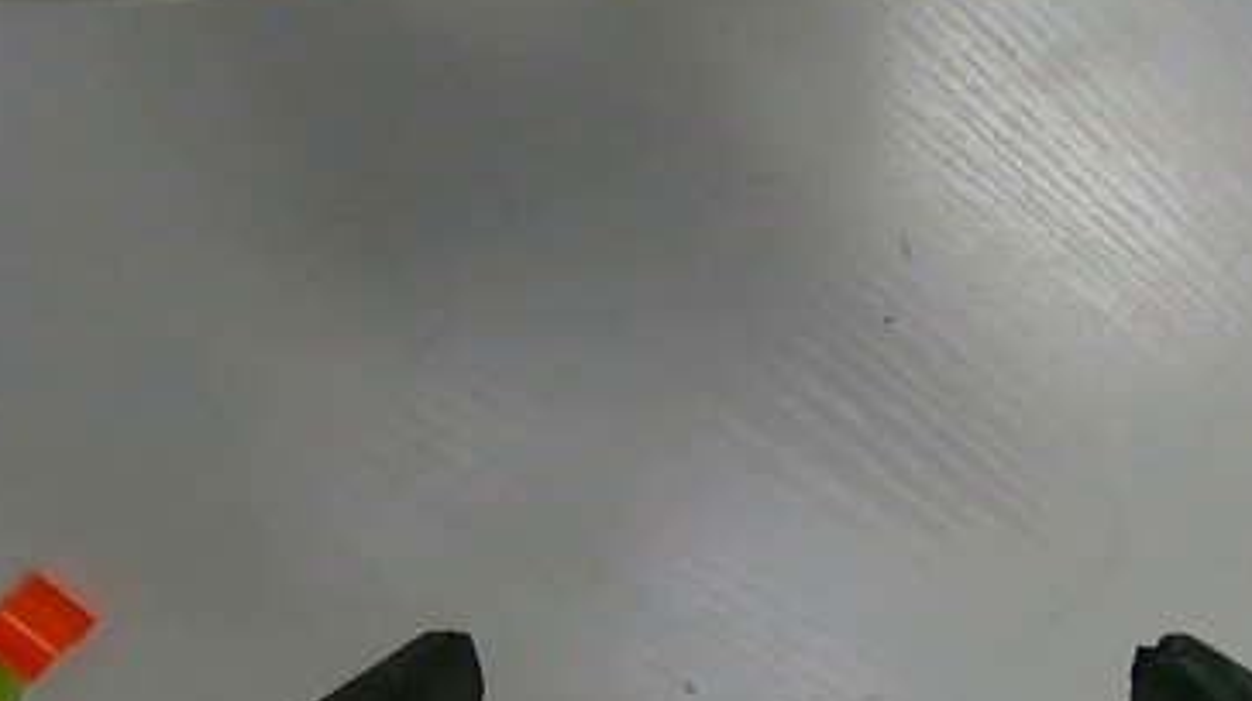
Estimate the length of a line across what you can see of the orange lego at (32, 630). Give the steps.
Actual size ≈ 2.0 cm
Endpoints: (0, 663), (68, 595)
Size in pixels = √((68 − 0)² + (663 − 595)²) = 96 px
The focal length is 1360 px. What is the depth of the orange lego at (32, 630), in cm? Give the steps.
Depth = focal length × actual size / size in pixels = 1360 × 2.0 / 96 = 28.3 cm
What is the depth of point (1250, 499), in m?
0.293
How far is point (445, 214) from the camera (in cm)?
25.5
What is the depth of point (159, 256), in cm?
25.4
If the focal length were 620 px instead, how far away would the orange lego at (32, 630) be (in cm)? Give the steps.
Depth = focal length × actual size / size in pixels = 620 × 2.0 / 96 = 12.9 cm
